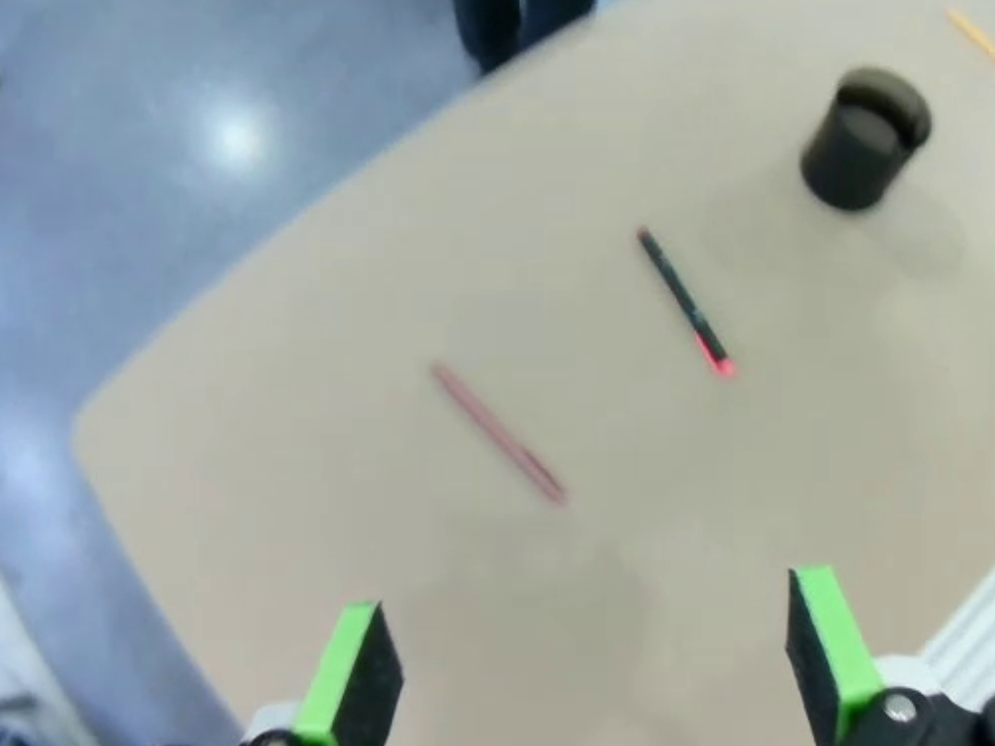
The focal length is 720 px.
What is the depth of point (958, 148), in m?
0.59
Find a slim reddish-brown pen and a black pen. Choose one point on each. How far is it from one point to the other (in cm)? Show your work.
Slim reddish-brown pen: at (452, 384), depth ≈ 53.5 cm
Black pen: at (709, 345), depth ≈ 54.1 cm
Offset across the image ≈ 19.5 cm
Depth offset = 54.1 - 53.5 = 0.6 cm
Straight-line distance = sqrt(offset across the image^2 + depth offset^2) = sqrt(19.5^2 + 0.6^2) = 19.5 cm
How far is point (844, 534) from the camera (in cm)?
51.7
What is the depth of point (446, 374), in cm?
53.8
